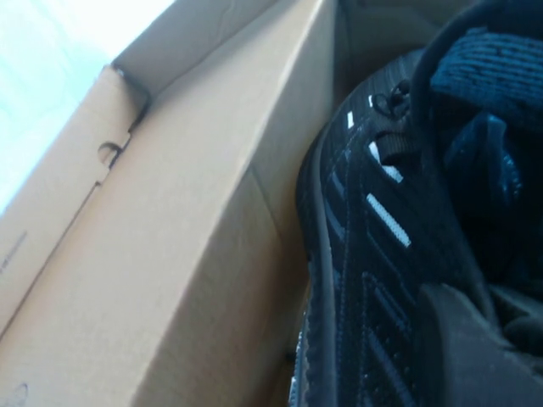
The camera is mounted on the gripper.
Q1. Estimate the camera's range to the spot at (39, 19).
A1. 13.0 inches

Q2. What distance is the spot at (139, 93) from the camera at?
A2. 15.3 inches

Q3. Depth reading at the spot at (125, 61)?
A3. 14.7 inches

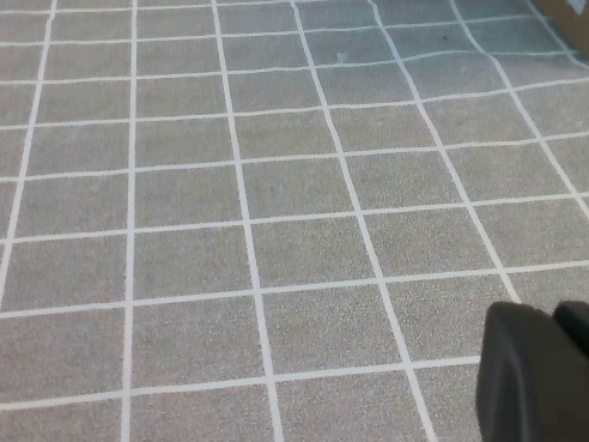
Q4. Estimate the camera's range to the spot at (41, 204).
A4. 12.3 inches

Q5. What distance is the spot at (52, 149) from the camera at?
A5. 13.4 inches

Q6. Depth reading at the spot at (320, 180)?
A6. 12.9 inches

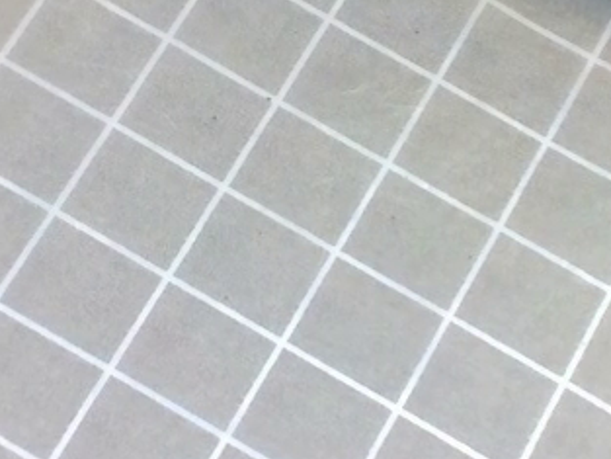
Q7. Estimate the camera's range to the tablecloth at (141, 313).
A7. 16.8 inches

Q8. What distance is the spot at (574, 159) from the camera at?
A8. 17.4 inches

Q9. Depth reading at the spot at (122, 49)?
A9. 17.6 inches

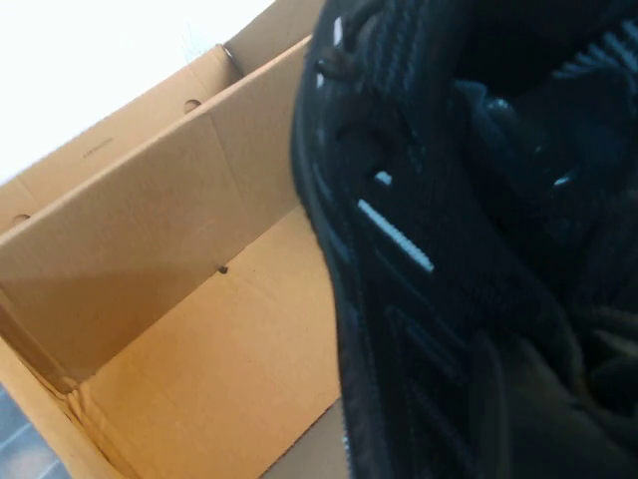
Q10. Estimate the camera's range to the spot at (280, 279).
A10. 16.9 inches

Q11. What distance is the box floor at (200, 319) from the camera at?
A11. 16.5 inches

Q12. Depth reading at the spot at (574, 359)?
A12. 4.0 inches

